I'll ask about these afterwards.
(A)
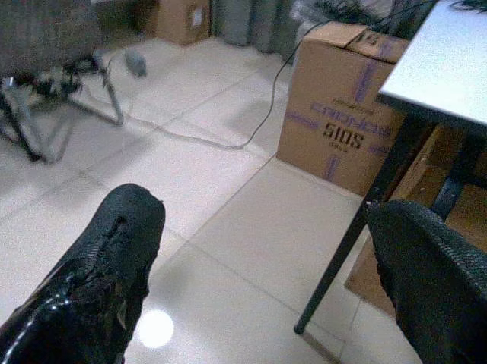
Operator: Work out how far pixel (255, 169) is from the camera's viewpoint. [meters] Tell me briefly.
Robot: I'd say 1.303 meters.
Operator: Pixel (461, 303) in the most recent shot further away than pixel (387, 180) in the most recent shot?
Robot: no
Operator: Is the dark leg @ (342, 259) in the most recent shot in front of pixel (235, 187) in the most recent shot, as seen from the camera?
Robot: yes
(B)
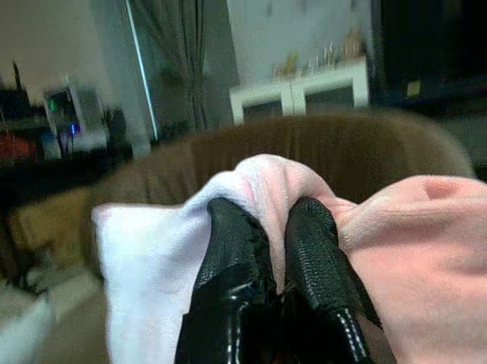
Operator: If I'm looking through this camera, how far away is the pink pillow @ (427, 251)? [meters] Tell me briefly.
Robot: Around 0.077 meters.
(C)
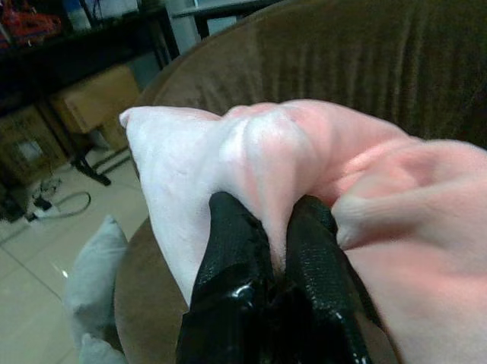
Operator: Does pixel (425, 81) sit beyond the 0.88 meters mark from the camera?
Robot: no
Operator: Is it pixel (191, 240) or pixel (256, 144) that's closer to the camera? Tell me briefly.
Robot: I'd say pixel (256, 144).
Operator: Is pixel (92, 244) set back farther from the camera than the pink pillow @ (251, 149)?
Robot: yes
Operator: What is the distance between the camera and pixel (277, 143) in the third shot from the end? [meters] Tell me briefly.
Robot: The camera is 1.441 meters from pixel (277, 143) in the third shot from the end.
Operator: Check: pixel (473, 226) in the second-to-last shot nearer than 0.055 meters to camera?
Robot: no
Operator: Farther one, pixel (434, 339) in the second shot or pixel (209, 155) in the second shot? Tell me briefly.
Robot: Pixel (209, 155) in the second shot sits farther back.
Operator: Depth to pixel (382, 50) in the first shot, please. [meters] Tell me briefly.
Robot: The camera is 1.042 meters from pixel (382, 50) in the first shot.
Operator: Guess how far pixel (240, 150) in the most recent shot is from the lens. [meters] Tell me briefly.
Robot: The depth is 0.086 meters.
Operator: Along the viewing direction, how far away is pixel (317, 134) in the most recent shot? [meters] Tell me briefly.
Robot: I'd estimate 0.093 meters.
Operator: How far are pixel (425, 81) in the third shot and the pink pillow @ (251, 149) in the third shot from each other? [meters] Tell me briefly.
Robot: approx 0.533 meters
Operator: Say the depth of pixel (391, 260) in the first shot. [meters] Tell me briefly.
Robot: Around 0.090 meters.
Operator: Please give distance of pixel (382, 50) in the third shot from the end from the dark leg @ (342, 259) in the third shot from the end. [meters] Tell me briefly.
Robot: Around 0.762 meters, point to point.
